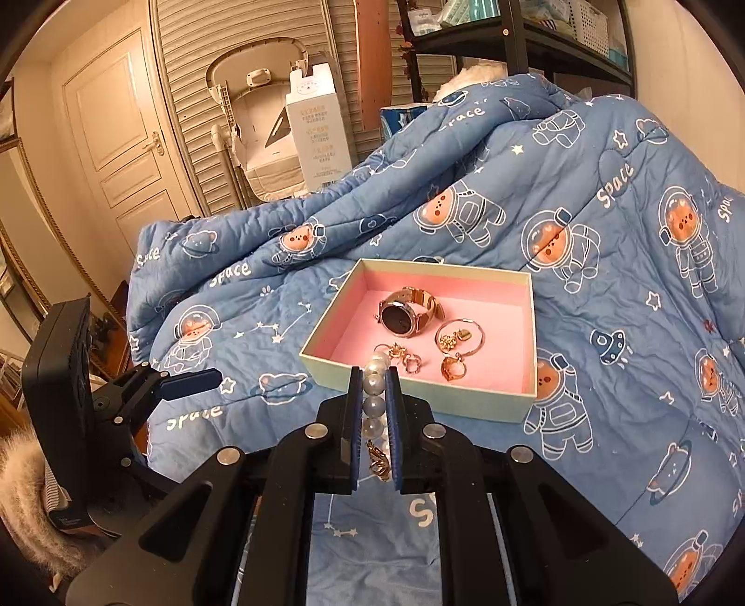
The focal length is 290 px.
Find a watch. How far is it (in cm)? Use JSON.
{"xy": [396, 314], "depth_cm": 28.9}
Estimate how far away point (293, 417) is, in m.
0.242
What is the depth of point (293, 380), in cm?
27.5
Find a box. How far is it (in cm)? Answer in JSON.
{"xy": [314, 112], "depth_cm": 50.2}
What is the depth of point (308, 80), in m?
0.469
